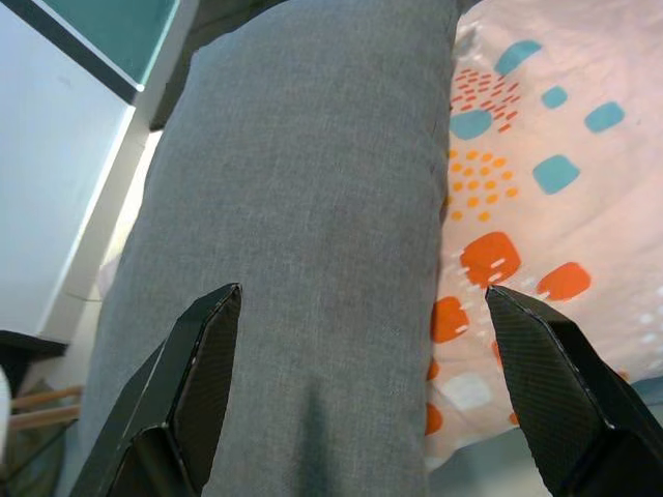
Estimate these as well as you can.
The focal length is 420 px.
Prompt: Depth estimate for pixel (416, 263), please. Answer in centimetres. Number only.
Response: 20.6

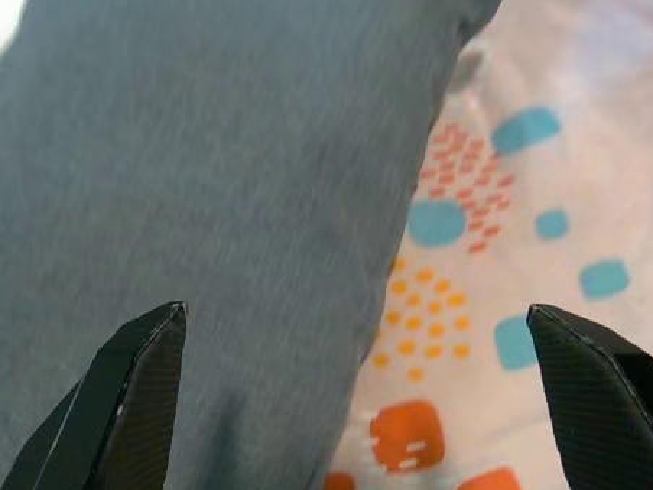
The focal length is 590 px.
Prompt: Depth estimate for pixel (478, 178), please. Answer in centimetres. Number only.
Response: 28.8

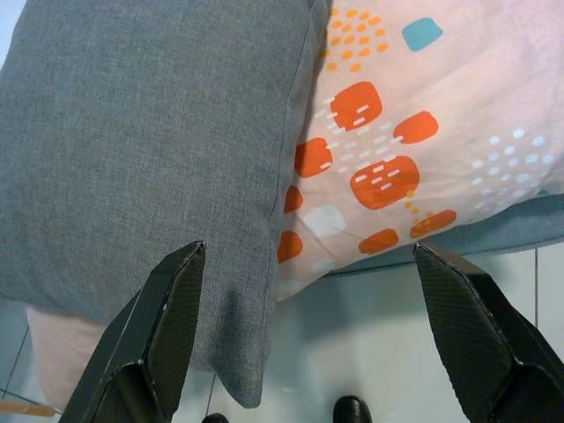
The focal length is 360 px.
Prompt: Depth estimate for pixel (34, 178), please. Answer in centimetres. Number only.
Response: 17.8

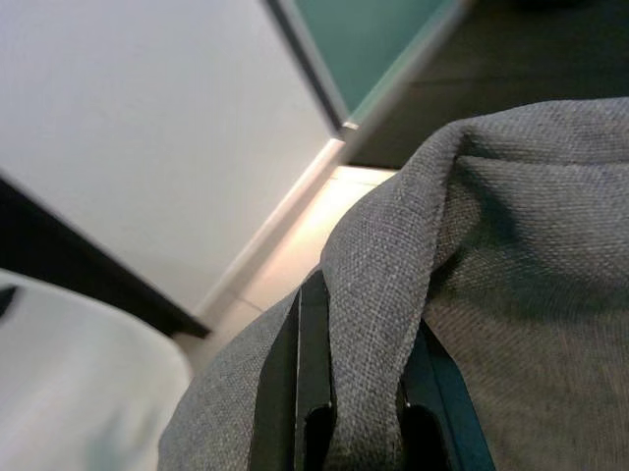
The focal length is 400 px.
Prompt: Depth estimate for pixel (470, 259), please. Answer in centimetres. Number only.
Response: 9.2

